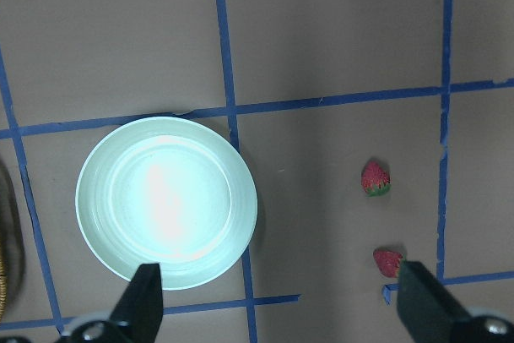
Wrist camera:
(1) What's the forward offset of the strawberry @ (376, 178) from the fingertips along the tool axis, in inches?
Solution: 11.2 inches
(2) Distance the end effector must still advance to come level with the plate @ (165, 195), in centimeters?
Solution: 28.7 centimeters
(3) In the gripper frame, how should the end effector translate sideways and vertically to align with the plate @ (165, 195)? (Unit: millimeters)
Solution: left: 115 millimeters and down: 43 millimeters
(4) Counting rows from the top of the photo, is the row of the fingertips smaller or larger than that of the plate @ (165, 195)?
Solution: larger
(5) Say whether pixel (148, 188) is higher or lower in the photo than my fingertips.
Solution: higher
